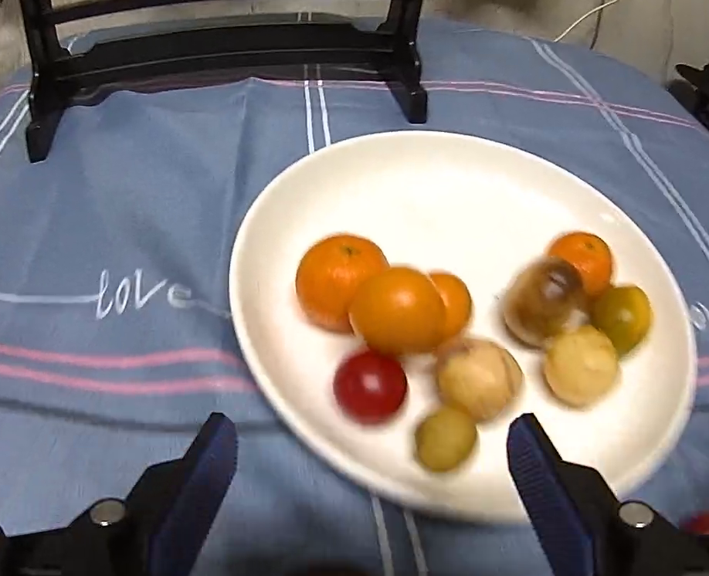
* **range offset the spot at pixel (435, 251) behind the spot at pixel (132, 472):** 10 cm
* **the spot at pixel (410, 568) depth (from camera):** 16 cm
* **viewer distance to the spot at pixel (631, 133):** 42 cm
* **range the spot at pixel (132, 472) to the spot at pixel (265, 226):** 14 cm
* **nearer item, the spot at pixel (265, 226) vs the spot at pixel (59, 103):** the spot at pixel (265, 226)
* **the spot at pixel (20, 89) distance to camera:** 38 cm
* **the spot at pixel (59, 103) ↔ the spot at pixel (20, 89) distance:** 9 cm
